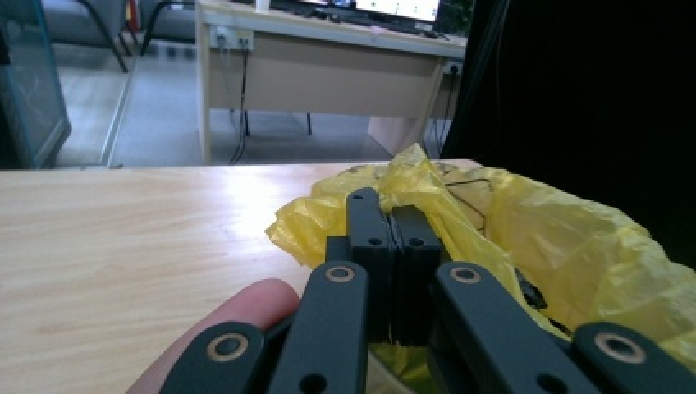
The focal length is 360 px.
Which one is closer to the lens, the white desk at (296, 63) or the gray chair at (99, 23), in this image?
the white desk
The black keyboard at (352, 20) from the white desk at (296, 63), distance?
about 411 mm
